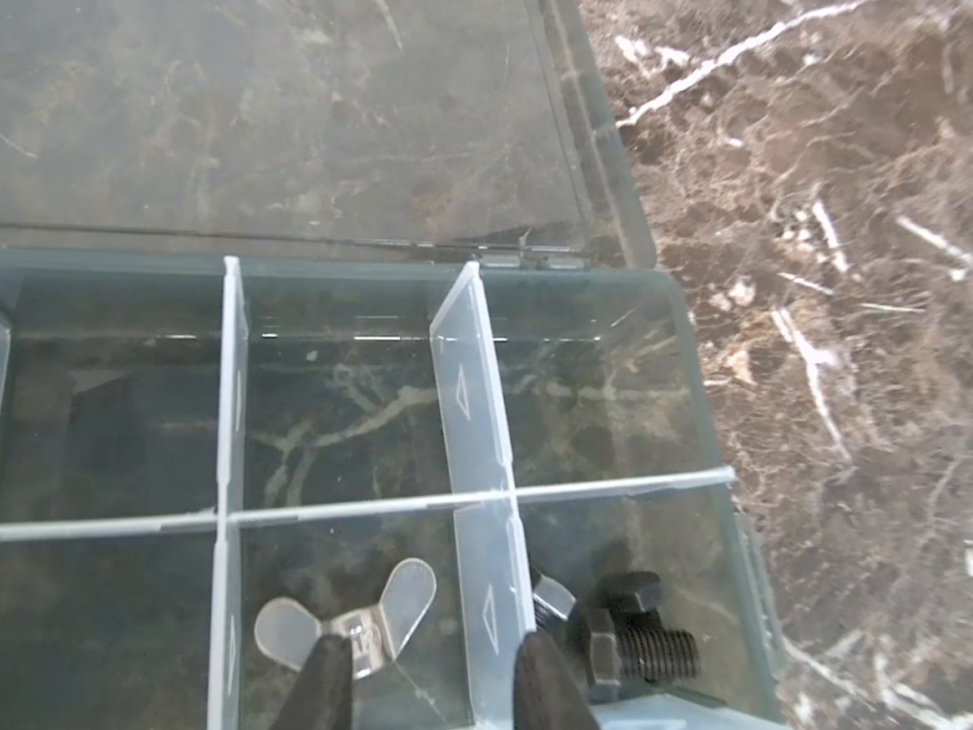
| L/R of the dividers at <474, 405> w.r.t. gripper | right |
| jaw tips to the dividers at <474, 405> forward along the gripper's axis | 3 inches |
